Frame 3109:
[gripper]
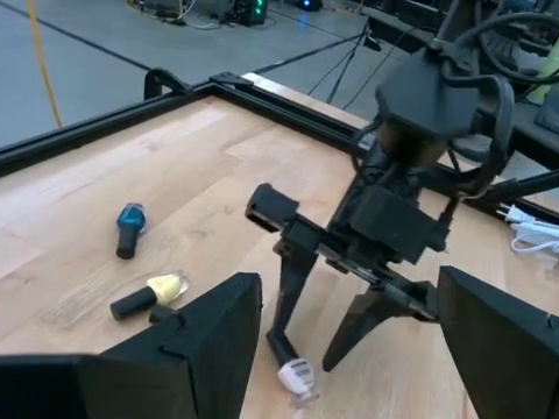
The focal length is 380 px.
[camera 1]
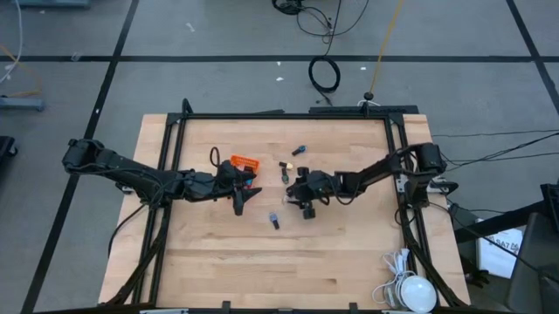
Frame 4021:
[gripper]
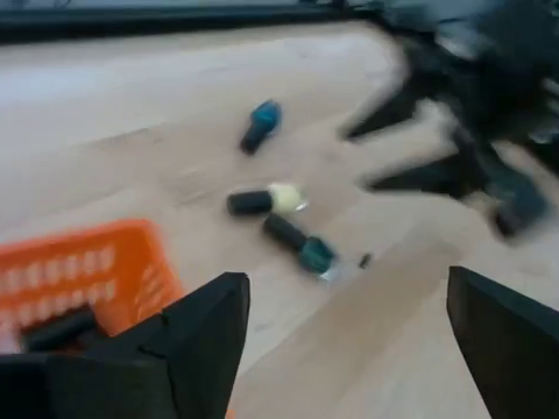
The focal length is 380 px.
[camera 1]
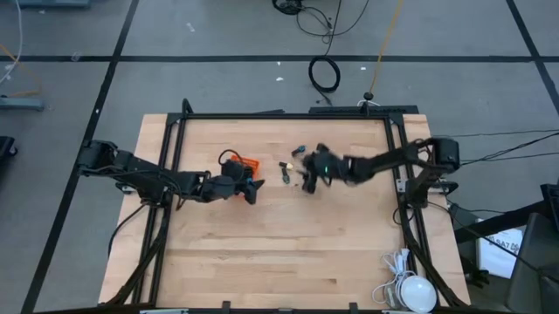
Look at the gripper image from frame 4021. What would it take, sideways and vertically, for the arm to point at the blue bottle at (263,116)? 5.3 centimeters to the left; 2.3 centimeters up
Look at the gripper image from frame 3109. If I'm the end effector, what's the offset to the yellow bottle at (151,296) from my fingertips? 13.9 centimeters to the left; 10.9 centimeters down; 16.3 centimeters forward
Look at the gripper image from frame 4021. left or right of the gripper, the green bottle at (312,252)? Left
